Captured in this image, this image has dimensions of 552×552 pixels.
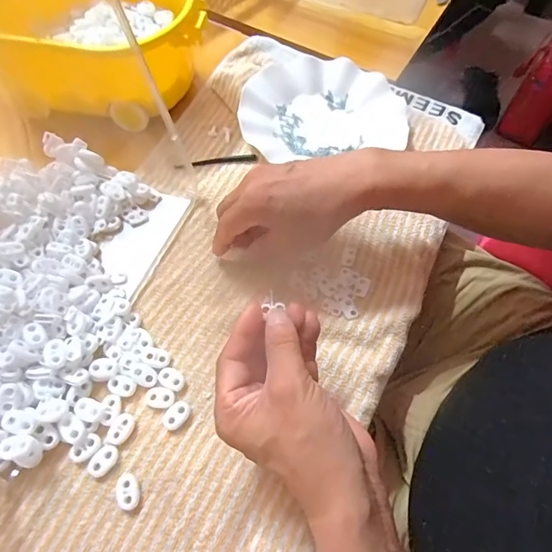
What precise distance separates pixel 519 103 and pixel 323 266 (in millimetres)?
1035

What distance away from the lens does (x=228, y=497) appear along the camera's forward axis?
1.004ft

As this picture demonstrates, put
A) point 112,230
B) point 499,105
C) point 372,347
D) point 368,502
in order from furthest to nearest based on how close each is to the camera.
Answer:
point 499,105, point 112,230, point 372,347, point 368,502

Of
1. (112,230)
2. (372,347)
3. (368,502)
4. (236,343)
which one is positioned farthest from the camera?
(112,230)

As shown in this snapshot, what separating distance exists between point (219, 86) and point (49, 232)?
0.26 meters

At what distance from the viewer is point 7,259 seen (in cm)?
34.8

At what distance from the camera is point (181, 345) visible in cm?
35.6

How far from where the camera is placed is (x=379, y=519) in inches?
9.40

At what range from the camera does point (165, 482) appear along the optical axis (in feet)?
1.01

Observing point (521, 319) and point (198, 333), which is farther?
point (521, 319)

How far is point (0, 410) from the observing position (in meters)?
0.31

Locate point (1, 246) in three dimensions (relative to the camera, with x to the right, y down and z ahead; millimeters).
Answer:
(-225, -25, 347)

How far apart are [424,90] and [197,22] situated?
1.01 m

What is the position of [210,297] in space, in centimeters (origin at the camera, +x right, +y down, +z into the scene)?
(-5.8, 1.9, 37.8)

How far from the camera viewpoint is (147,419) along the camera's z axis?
0.33m

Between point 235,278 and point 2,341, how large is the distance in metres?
0.19

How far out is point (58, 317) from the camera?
33.7cm

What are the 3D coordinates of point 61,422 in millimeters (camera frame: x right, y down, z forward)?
(-159, 108, 315)

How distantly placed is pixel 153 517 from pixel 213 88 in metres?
0.44

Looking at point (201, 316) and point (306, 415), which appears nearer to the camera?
point (306, 415)

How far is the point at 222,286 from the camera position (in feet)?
1.26

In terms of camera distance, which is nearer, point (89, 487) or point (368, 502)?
point (368, 502)

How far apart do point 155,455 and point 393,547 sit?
6.92 inches
